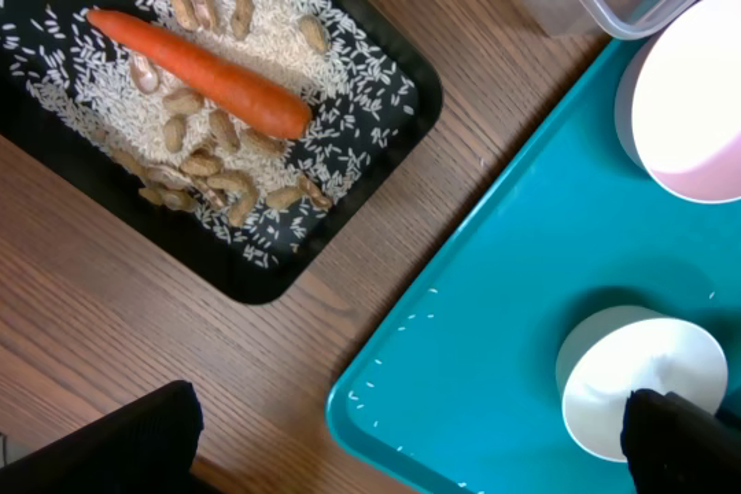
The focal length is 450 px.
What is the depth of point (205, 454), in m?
0.366
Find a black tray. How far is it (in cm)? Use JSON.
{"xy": [7, 110], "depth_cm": 25.8}
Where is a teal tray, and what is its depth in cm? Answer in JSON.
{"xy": [578, 242], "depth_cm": 32.6}
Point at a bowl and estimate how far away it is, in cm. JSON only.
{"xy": [633, 349], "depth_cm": 34.2}
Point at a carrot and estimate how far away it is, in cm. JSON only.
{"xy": [272, 110], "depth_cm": 25.8}
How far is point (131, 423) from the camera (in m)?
0.073
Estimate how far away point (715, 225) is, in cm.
32.9
